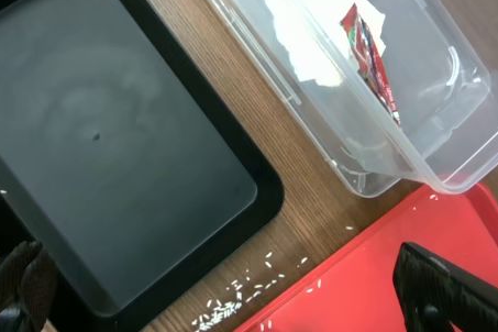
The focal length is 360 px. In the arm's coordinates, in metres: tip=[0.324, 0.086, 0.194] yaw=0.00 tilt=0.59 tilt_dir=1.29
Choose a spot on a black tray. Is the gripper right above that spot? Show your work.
Black tray: at (50, 100)
Spot straight below the gripper: (178, 202)
Error right in the image ~ -0.105 m
Error up in the image ~ 0.081 m
Image right, in the arm's axes = (cos(yaw), sin(yaw)) = (cos(0.00), sin(0.00)) = (1.000, 0.000)
Image up, in the arm's axes = (-sin(yaw), cos(yaw)) = (0.000, 1.000)
Move = error right * image right + error up * image up = -0.105 * (1.000, 0.000) + 0.081 * (0.000, 1.000) = (-0.105, 0.081) m
Target = tip + move = (0.324, 0.086) + (-0.105, 0.081) = (0.219, 0.167) m
Distance to move = sqrt((-0.105)**2 + 0.081**2) = 0.133 m
Lined up (within 0.02 m)? 0.133 >= 0.02, so no
